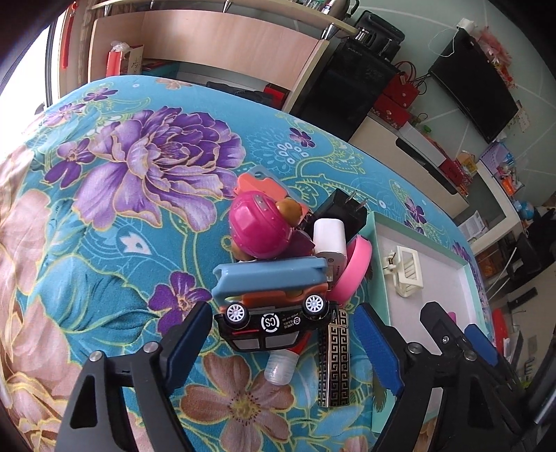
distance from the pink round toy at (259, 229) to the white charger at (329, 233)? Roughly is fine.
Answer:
Close to 3in.
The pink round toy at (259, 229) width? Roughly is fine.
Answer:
Just about 1in.
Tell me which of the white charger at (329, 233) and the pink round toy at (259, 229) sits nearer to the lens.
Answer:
The pink round toy is nearer the lens.
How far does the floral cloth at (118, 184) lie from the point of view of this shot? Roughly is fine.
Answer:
Somewhere near 6in.
